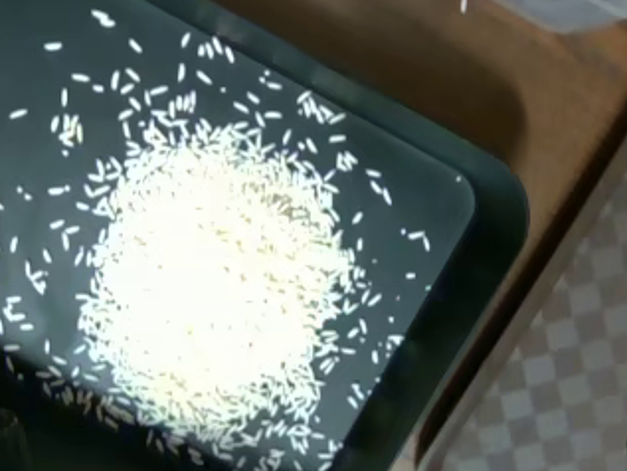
- The surface at (12,190) is how far from the camera?
Options: 0.18 meters | 0.26 meters
- 0.26 meters
- Please give distance of the surface at (481,188) from the surface at (554,76).
Options: 0.21 meters | 0.09 meters | 0.14 meters | 0.05 meters
- 0.05 meters
- If I'm looking through this camera, how far away is the surface at (190,406)?
Options: 0.28 meters | 0.55 meters
- 0.28 meters
- What is the depth value of the surface at (386,145)?
Options: 0.26 meters | 0.56 meters
- 0.26 meters
- What distance separates the surface at (481,188) from the camera?
Options: 0.25 meters | 0.17 meters
- 0.25 meters
- Estimate the distance between the camera and the surface at (295,240).
Options: 0.14 meters | 0.26 meters | 0.50 meters
- 0.26 meters
- Please compute the straight-line distance between the surface at (12,190) and the surface at (295,240).
Options: 0.12 meters | 0.22 meters
- 0.12 meters
- In this picture, how far from the camera is the surface at (554,76)?
Options: 0.07 meters | 0.25 meters | 0.14 meters
- 0.25 meters
